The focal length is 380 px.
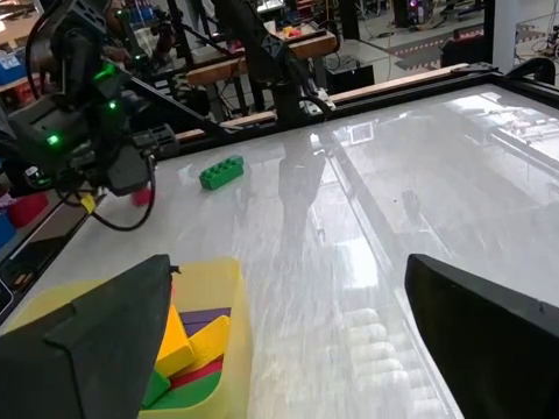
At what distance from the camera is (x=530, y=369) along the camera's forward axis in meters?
0.068

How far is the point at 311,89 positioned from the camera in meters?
0.729

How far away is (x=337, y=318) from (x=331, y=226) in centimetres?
13.8

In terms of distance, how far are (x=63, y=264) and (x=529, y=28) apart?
4312mm

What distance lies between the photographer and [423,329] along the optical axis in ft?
0.332

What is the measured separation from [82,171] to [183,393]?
0.336 meters

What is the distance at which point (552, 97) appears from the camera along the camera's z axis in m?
0.584

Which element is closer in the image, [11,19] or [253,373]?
[253,373]

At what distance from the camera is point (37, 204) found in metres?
2.865

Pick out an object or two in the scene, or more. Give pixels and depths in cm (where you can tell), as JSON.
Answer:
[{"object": "yellow tray", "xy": [226, 290]}, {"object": "green block", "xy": [221, 172], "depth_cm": 59.9}]

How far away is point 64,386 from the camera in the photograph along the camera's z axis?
56 millimetres

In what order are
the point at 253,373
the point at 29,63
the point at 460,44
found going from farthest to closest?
the point at 460,44 → the point at 29,63 → the point at 253,373

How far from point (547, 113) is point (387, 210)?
31.6 centimetres

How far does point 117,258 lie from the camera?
0.477 meters

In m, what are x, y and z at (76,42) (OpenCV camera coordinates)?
(-0.218, -0.179, 0.392)

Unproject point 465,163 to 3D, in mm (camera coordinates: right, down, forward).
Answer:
(229, -57, 492)

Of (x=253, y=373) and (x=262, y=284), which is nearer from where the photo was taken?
(x=253, y=373)

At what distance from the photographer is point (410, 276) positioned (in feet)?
0.357
